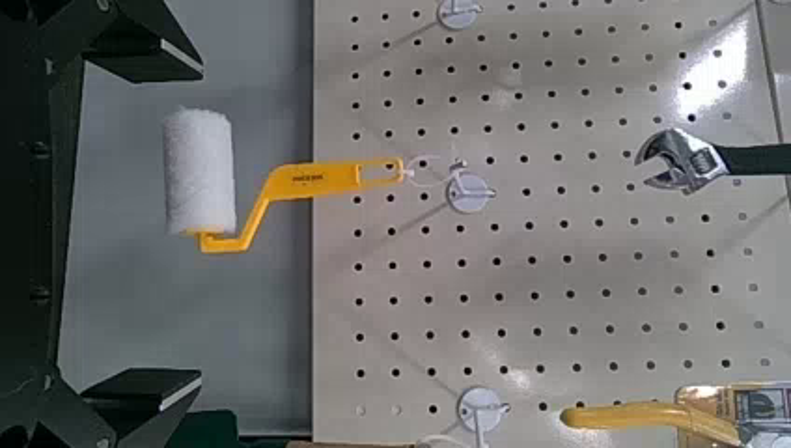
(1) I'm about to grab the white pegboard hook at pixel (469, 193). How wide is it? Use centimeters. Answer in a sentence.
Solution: My estimate is 4.0 centimeters.
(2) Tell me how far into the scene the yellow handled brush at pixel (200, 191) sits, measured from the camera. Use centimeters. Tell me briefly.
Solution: Somewhere near 25.3 centimeters.
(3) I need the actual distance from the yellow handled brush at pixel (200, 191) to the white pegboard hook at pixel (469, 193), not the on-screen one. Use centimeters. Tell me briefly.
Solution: About 20.7 centimeters apart.
